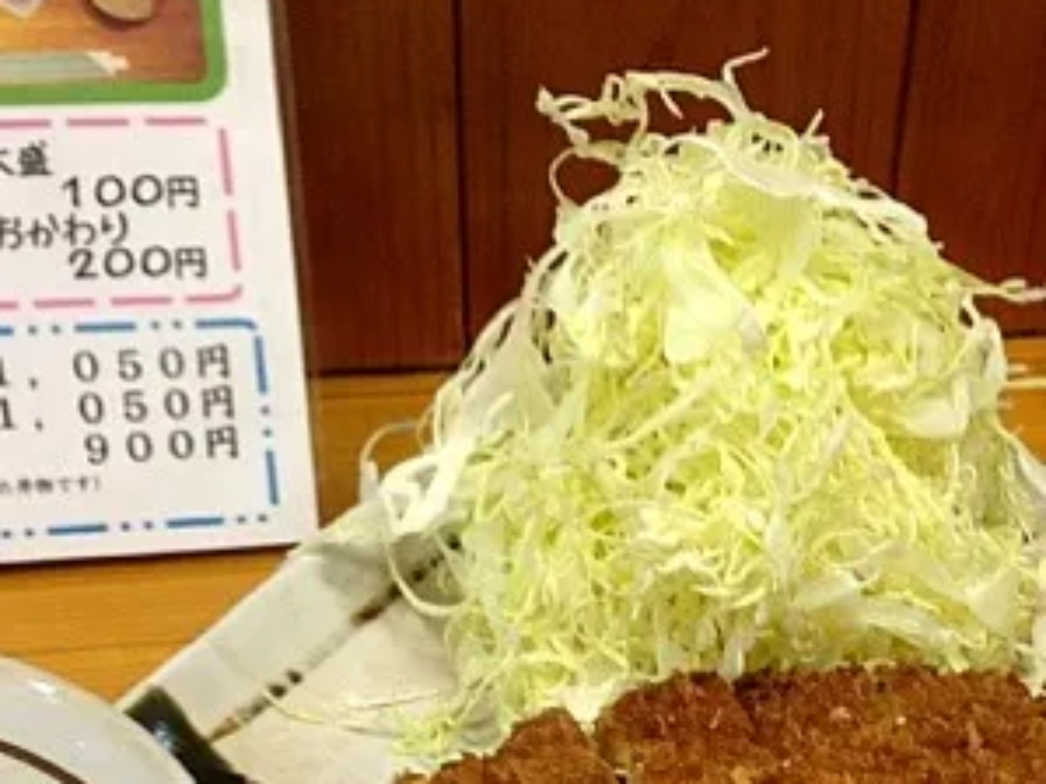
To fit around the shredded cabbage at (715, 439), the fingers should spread 14 centimeters.
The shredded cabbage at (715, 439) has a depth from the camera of 61 centimeters.
